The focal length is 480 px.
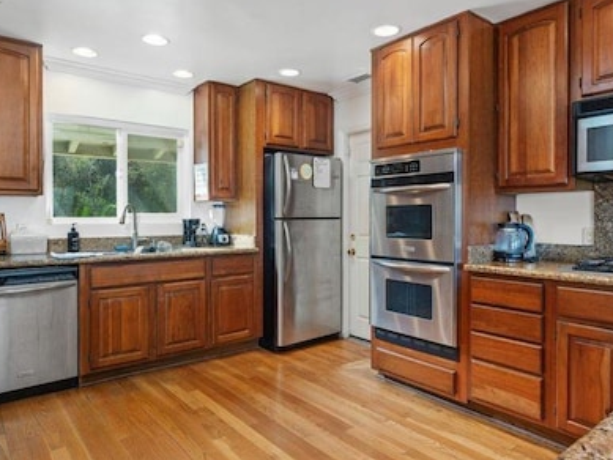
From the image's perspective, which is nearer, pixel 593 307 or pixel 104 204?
pixel 593 307

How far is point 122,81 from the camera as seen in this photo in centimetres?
422

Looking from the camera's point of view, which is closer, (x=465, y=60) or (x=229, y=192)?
(x=465, y=60)

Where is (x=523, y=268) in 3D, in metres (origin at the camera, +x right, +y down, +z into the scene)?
(1.19, 0.22, 2.65)

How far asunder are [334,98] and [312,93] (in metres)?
0.27

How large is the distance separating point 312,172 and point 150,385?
2.25 m

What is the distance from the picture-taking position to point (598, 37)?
2683mm

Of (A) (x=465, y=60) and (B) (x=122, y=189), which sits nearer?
(A) (x=465, y=60)

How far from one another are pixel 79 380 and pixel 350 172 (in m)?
2.99

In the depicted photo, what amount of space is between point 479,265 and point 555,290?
0.48m

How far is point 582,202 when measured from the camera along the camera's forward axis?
3005mm

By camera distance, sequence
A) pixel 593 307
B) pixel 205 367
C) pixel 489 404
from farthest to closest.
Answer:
pixel 205 367, pixel 489 404, pixel 593 307

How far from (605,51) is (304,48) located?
1.89 meters

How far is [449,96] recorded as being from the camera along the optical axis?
9.93ft

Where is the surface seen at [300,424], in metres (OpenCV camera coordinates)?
(-0.04, 1.12, 2.69)

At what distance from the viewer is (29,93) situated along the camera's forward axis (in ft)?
11.3

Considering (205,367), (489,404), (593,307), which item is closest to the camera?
(593,307)

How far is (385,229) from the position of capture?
337 centimetres

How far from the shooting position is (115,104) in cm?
421

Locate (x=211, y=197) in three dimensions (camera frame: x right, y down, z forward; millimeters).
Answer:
(-854, -281, 4386)

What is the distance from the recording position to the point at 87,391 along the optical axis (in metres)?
3.24

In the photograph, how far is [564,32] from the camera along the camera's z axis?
2.81m

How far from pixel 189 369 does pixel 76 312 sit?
96 cm
